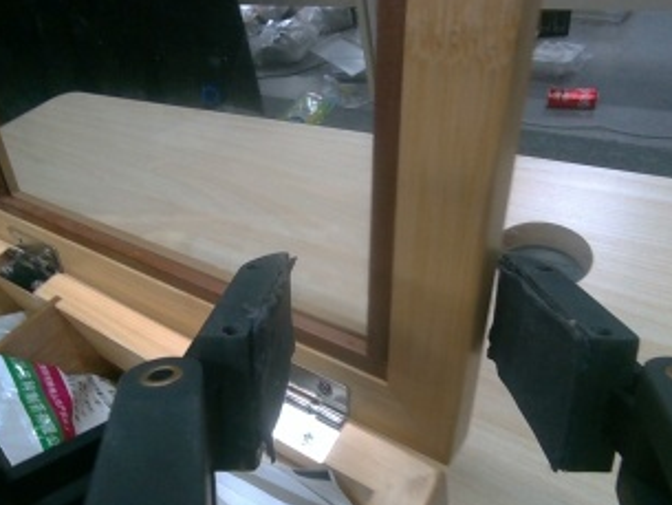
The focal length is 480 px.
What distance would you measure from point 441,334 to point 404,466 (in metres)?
0.036

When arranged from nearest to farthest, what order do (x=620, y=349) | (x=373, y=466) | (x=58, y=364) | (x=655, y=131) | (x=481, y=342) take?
(x=620, y=349) → (x=481, y=342) → (x=373, y=466) → (x=58, y=364) → (x=655, y=131)

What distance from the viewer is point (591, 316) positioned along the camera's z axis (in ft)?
0.238

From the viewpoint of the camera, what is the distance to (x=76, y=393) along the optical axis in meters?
0.160

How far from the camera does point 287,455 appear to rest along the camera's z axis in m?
0.124

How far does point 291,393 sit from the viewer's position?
131 millimetres

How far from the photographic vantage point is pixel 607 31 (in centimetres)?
176.1

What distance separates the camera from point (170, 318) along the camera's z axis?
15.5 cm

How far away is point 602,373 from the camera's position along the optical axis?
68 mm

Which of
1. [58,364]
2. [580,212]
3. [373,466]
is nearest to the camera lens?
[373,466]

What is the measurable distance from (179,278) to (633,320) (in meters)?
0.192

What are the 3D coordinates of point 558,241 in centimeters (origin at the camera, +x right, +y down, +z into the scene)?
(12.2, -0.6, 25.8)

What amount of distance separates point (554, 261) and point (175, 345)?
0.194m

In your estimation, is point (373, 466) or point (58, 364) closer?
point (373, 466)

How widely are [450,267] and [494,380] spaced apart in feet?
0.430

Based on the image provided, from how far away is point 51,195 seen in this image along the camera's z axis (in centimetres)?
19.7

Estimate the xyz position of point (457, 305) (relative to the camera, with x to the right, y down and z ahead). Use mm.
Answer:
(24, 10, 93)

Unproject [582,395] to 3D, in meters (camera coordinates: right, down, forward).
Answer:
(0.037, 0.021, 0.069)

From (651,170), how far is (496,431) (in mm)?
1287

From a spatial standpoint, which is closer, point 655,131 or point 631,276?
point 631,276

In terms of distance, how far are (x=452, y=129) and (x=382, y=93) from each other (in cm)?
1.4

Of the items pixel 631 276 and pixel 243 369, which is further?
pixel 631 276

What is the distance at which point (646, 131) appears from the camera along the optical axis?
1.311 meters
